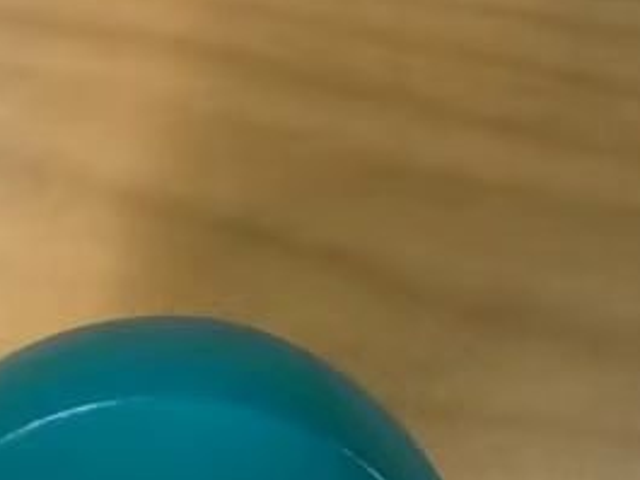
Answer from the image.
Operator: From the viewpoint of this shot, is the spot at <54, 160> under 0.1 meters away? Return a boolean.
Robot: False
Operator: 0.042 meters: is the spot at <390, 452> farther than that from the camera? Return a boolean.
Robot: True
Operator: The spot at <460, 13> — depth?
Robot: 0.145 meters.
